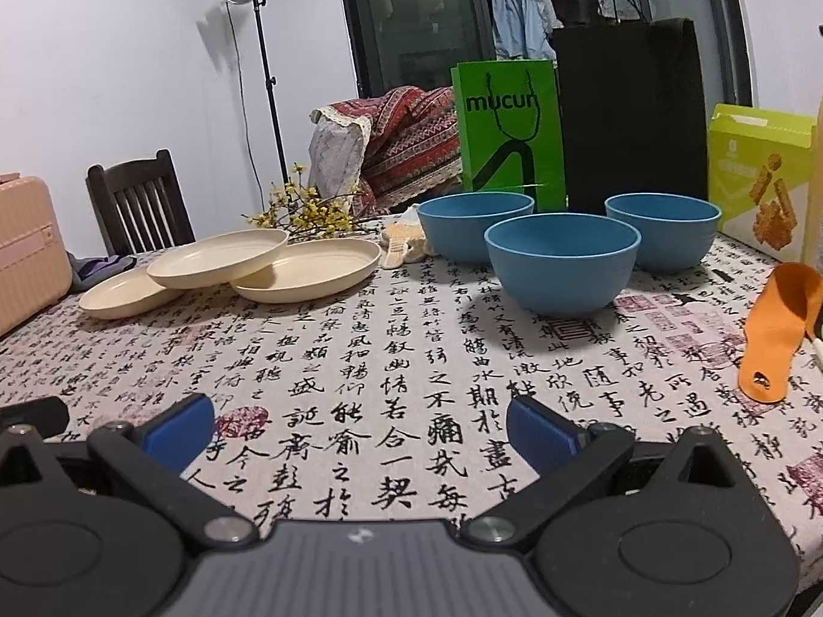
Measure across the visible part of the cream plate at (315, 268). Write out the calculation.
Real span: about 19.9 cm
Opposite edges: (233, 286), (379, 256)
Span in the image = sqrt((379 - 233)^2 + (286 - 256)^2) = 149 px
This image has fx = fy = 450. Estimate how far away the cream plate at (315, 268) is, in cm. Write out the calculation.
Depth = focal length * real span / span in the image = 450 * 19.9 / 149 = 60.1 cm
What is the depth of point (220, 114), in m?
1.88
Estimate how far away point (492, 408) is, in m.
0.29
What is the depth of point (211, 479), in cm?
26.2
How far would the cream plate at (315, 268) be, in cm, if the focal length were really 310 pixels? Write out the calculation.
Depth = focal length * real span / span in the image = 310 * 19.9 / 149 = 41.4 cm
